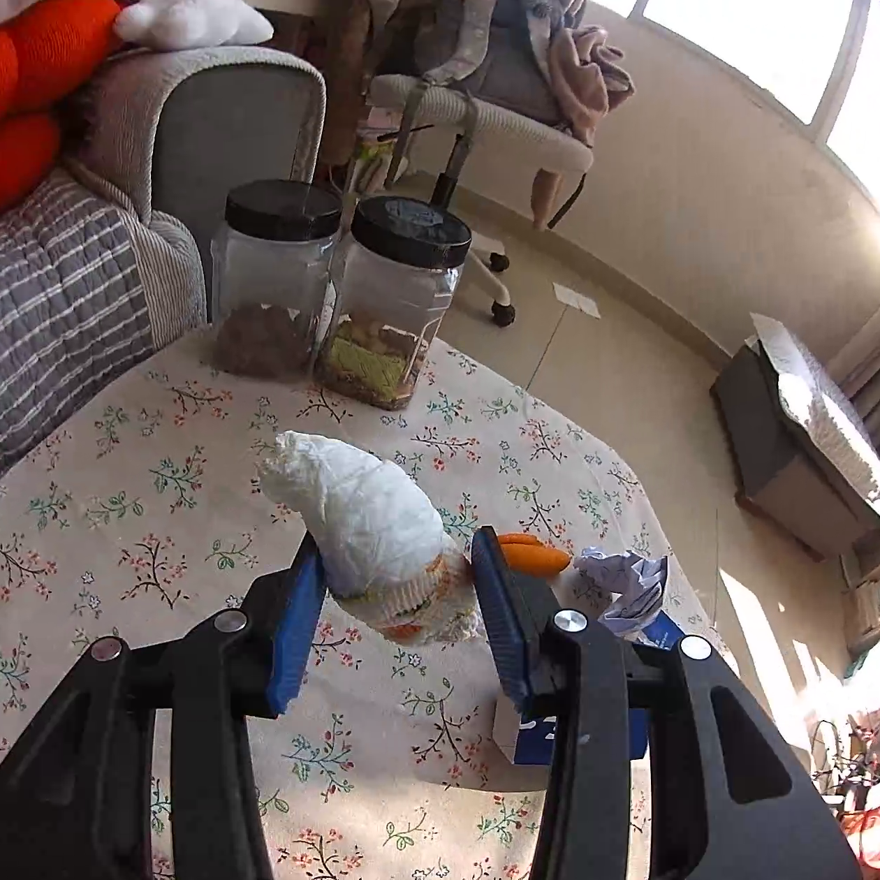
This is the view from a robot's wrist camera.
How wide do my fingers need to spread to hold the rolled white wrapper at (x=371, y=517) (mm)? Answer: The rolled white wrapper at (x=371, y=517): about 34 mm.
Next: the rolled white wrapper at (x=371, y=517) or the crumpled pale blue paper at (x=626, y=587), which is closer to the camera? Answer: the rolled white wrapper
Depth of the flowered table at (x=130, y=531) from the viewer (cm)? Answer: Roughly 25.0 cm.
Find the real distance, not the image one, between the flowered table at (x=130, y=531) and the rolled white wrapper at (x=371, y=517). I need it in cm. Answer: Approximately 23.4 cm.
